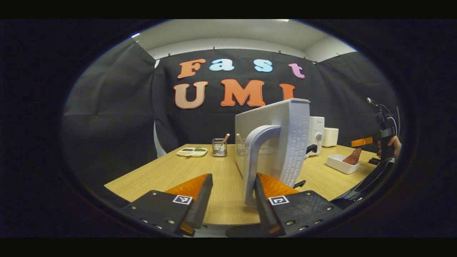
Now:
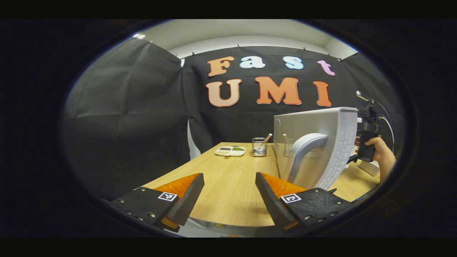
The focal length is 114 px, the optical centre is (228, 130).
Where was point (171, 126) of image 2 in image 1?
[138, 127]
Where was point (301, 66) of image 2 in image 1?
[270, 69]
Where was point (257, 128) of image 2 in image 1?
[220, 130]
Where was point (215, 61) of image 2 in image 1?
[187, 63]
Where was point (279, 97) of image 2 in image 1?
[242, 99]
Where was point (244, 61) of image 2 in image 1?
[215, 63]
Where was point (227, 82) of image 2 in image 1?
[194, 84]
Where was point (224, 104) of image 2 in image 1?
[189, 106]
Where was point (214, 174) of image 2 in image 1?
[171, 174]
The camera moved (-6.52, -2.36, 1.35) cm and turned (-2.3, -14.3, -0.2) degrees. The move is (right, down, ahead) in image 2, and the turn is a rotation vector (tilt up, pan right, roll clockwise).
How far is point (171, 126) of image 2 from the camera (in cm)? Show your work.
Match in image 1: (138, 127)
Lens distortion: too large to triangulate
Depth ≈ 95.7 cm
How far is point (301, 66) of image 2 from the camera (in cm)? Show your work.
Match in image 1: (270, 69)
Lens distortion: too large to triangulate
Depth ≈ 76.2 cm
